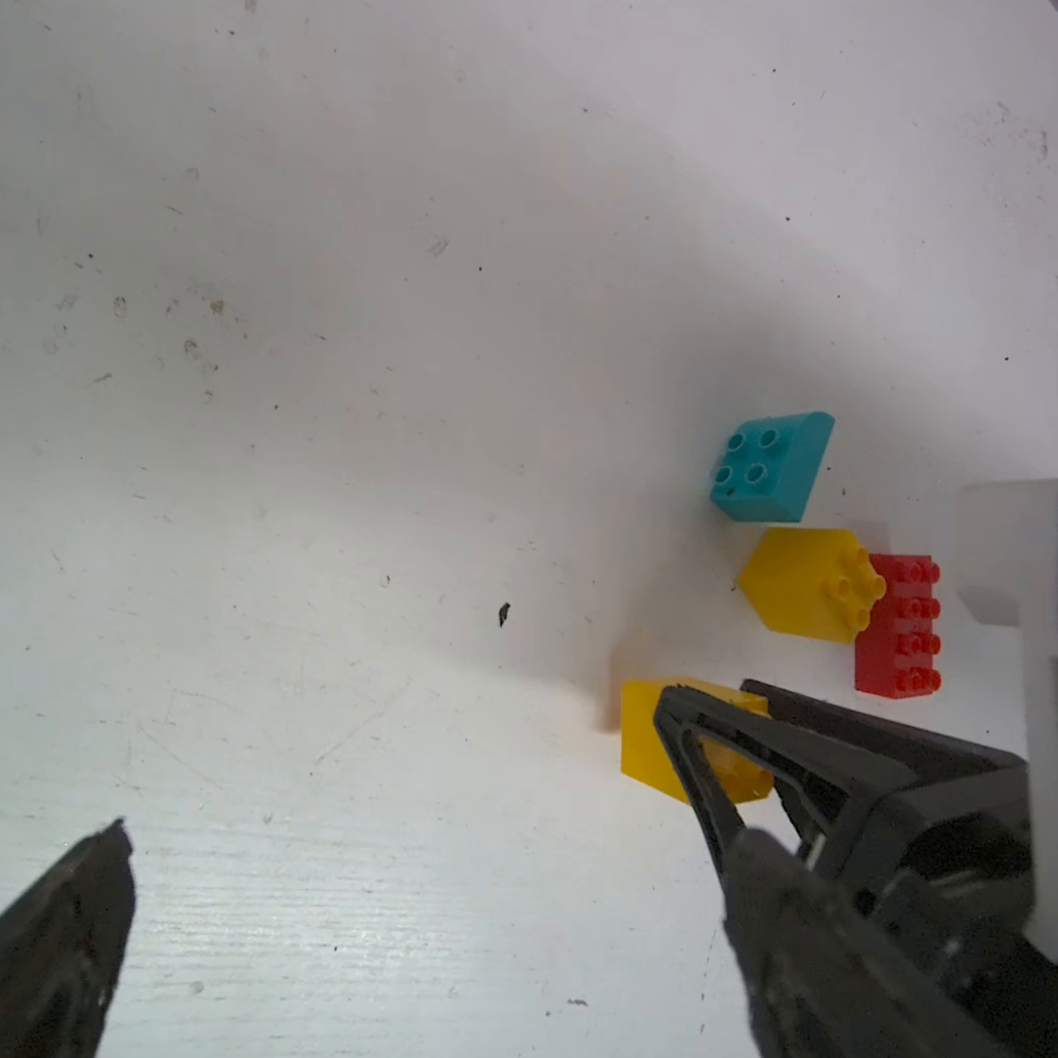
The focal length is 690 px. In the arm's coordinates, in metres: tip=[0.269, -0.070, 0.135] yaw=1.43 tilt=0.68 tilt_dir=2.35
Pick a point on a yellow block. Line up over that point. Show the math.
Yellow block: at (812, 586)
Spot straight below the gripper: (243, 674)
Error right in the picture: about 0.222 m
Error up in the picture: about 0.018 m
Picture right, in the arm's axes = (cos(yaw), sin(yaw)) = (cos(1.43), sin(1.43)) = (0.140, 0.990)
Picture up, in the arm's axes = (-sin(yaw), cos(yaw)) = (-0.990, 0.140)
Move = error right * picture right + error up * picture up = 0.222 * (0.140, 0.990) + 0.018 * (-0.990, 0.140) = (0.013, 0.222) m
Target = tip + move = (0.269, -0.070) + (0.013, 0.222) = (0.282, 0.152) m
Length of the move = sqrt(0.013^2 + 0.222^2) = 0.222 m
Lined up before the move (within 0.02 m)? 0.222 >= 0.02, so no
